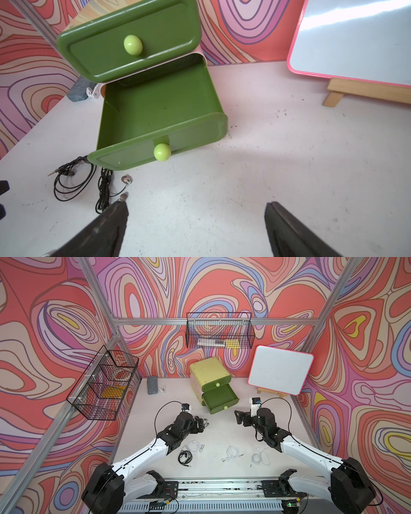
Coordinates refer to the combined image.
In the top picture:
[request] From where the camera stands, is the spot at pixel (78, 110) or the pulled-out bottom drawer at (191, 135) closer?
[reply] The pulled-out bottom drawer at (191, 135) is closer.
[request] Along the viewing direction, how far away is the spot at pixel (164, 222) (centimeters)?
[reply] Maybe 24.5 centimeters.
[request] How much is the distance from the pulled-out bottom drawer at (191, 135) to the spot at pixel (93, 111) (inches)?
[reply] Estimated: 17.6 inches.
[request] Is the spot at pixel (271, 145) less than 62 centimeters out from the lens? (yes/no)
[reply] yes
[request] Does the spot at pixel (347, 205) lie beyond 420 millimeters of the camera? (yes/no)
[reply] no
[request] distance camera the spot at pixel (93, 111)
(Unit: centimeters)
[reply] I'd say 48.9 centimeters.
